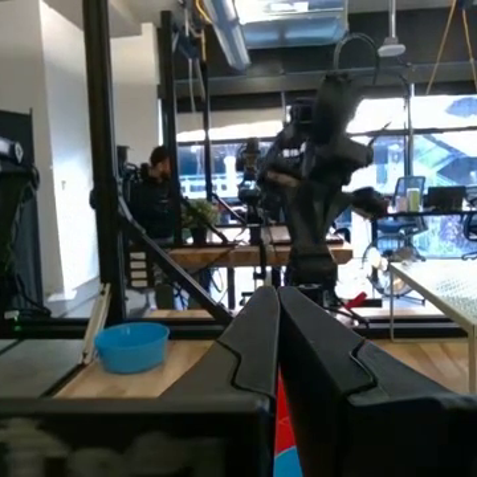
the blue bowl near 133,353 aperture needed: 4 inches
